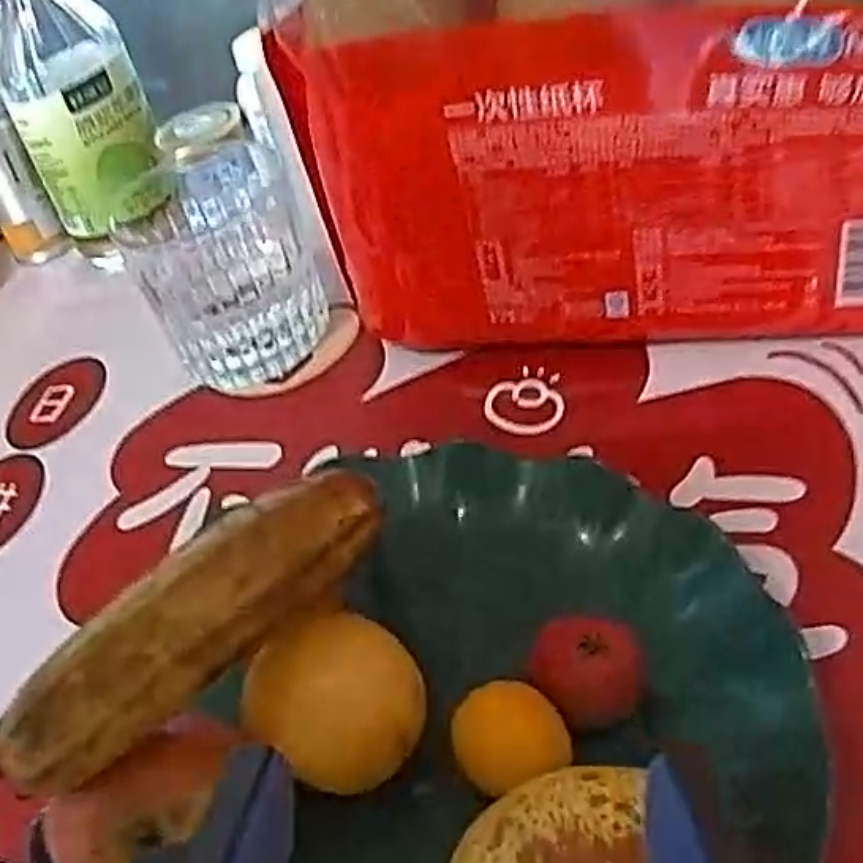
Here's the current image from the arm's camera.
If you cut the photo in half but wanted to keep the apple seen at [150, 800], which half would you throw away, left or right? right
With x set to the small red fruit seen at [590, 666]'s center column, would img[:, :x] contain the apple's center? yes
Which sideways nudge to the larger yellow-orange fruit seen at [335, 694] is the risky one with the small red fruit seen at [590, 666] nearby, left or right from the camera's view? right
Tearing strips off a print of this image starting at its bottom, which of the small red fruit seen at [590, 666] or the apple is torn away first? the apple
